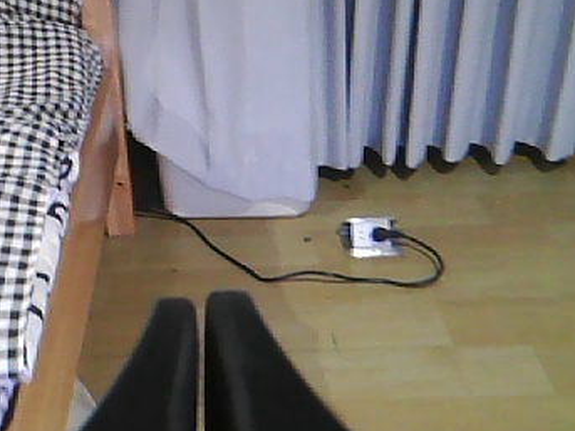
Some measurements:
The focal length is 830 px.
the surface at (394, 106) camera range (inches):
76.3
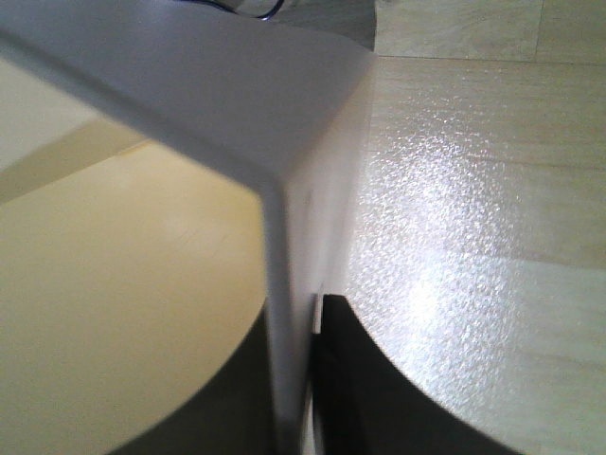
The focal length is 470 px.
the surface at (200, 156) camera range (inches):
2.7
